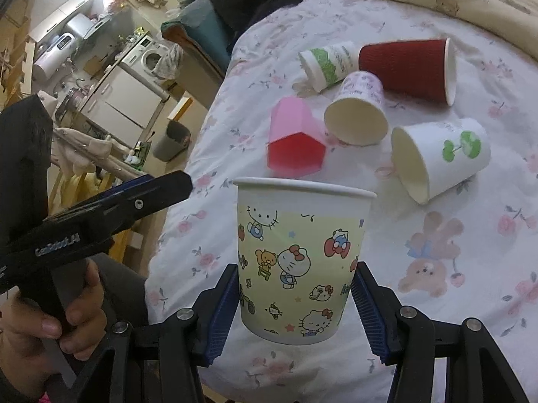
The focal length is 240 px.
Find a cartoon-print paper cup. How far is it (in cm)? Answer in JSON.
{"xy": [300, 232], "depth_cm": 8.9}
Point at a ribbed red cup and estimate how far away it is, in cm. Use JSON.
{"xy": [419, 68], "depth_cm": 19.9}
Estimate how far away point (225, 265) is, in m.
0.27
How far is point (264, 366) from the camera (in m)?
0.19
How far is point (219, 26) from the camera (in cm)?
48.2
